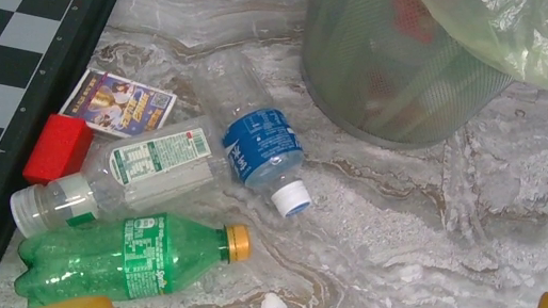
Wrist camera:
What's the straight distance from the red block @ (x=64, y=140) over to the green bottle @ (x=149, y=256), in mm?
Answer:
I'd say 140 mm.
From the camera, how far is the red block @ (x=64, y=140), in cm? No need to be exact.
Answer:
35 cm.
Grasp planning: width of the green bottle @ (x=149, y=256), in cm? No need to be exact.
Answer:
Approximately 6 cm.
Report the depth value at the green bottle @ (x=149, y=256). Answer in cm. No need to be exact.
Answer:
Close to 30 cm.
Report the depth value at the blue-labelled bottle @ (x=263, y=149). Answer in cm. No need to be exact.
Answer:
Around 35 cm.
